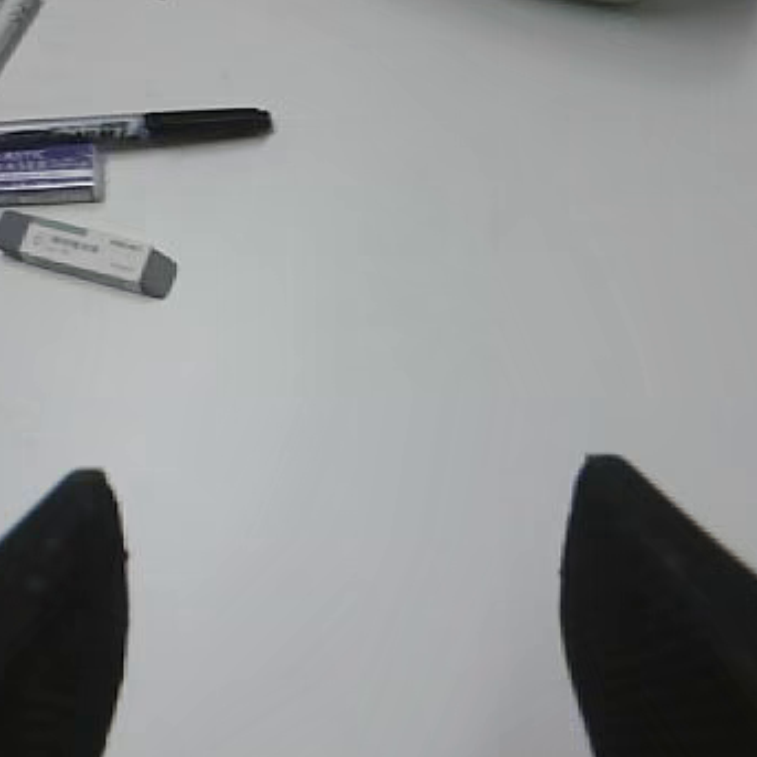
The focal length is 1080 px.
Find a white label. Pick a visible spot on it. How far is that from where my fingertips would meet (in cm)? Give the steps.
Where the fingertips would meet: at (351, 547), depth ≈ 12.1 cm
White label: at (84, 250), depth ≈ 38.7 cm
Ahead = object depth − fingertip depth = 38.7 − 12.1 = 26.6 cm
Right of the fingertips ≈ -9.8 cm
Down from the fingertips ≈ -5.0 cm
Straight-line distance = √(ahead² + right² + down²) = √(26.6² + (-9.8)² + (-5.0)²) = 28.8 cm
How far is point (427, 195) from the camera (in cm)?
41.5
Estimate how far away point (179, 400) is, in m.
0.38
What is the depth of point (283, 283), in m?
0.40
